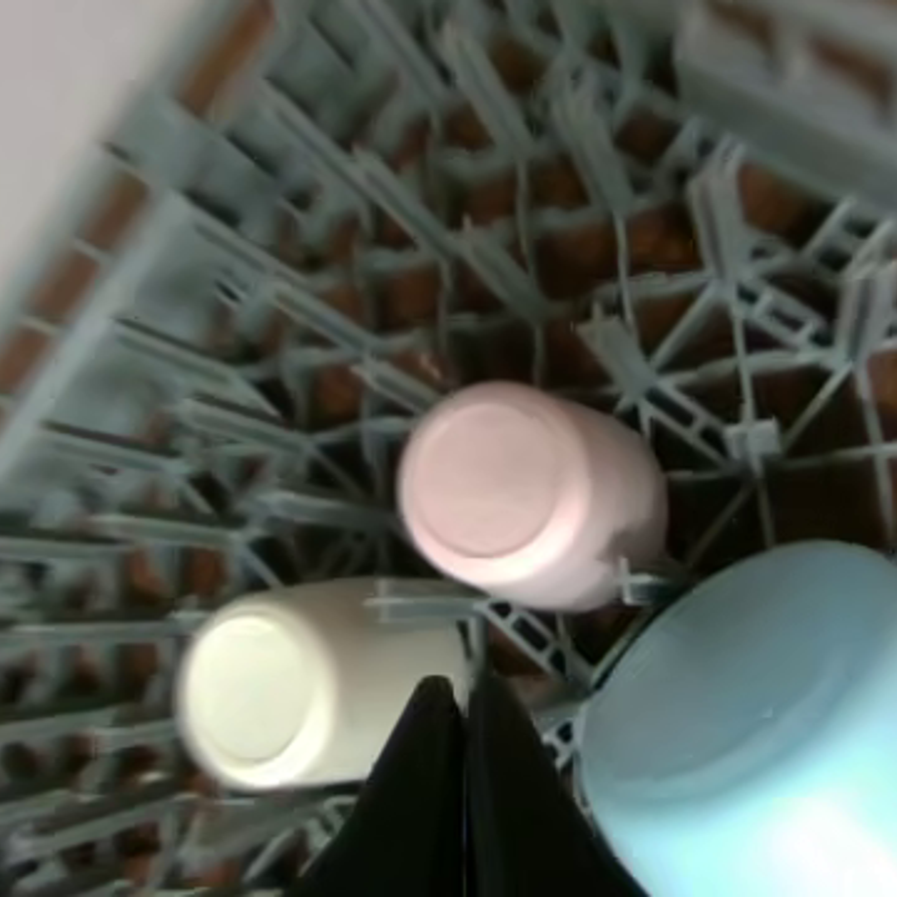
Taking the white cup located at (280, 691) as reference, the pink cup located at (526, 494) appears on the right side in the photo.
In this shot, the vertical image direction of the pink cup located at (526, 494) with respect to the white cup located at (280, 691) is up.
